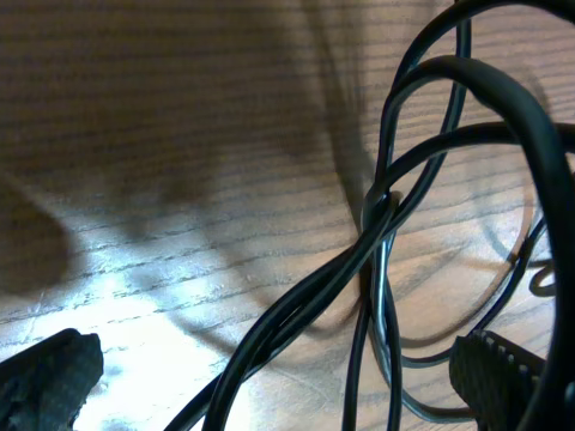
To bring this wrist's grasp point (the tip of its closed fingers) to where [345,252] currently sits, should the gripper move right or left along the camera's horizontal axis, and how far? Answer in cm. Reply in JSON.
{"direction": "right", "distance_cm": 2.3}

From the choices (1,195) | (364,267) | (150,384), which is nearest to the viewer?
(1,195)

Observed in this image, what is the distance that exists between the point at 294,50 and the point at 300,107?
1.7 cm

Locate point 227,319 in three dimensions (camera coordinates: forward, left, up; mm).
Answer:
(136, 21, -36)

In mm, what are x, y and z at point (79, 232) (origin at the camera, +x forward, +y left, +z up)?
(107, 58, -5)

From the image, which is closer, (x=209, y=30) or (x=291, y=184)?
(x=209, y=30)

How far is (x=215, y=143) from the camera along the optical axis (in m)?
0.119

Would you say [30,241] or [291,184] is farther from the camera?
[291,184]

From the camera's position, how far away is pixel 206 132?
0.117 m

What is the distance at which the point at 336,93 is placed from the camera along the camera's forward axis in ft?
0.437

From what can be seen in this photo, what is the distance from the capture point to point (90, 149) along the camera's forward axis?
0.104 metres

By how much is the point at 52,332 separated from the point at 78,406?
3.6cm

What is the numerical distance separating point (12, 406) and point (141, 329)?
0.061 metres

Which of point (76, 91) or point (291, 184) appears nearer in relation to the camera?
point (76, 91)

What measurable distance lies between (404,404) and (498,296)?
77 mm

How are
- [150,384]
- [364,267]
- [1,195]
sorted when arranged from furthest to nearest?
[364,267] > [150,384] > [1,195]

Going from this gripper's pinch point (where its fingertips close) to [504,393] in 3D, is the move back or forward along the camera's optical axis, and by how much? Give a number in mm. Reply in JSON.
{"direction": "back", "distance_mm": 22}

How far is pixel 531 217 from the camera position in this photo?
20.4 cm

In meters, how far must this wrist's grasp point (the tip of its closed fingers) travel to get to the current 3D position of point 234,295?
0.043

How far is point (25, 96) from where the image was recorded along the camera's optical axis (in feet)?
0.308

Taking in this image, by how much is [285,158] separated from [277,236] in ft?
0.090

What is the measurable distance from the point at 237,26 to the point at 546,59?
0.486 feet

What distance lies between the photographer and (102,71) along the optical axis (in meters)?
0.100

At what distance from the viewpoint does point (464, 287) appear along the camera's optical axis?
0.194 meters

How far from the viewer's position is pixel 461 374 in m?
0.090

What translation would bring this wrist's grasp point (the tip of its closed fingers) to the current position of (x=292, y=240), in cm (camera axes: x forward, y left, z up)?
(4.5, -0.5, 2.5)

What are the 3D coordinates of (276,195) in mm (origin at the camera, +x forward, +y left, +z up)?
(133, 4, 7)
